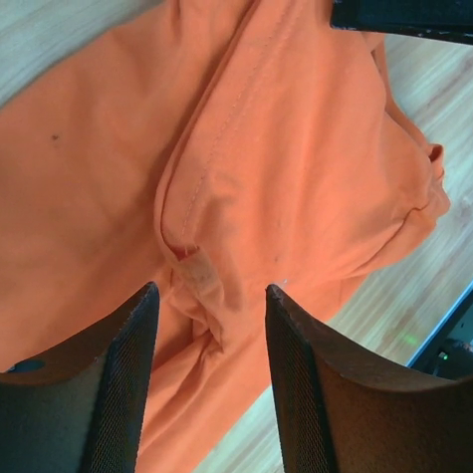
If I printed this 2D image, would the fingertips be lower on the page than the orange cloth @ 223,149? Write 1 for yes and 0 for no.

1.

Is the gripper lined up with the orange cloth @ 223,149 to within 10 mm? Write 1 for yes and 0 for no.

0

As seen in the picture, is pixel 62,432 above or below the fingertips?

Pixel 62,432 appears below the fingertips in the picture.

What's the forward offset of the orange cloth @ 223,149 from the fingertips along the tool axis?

That'd be 6.0 cm.

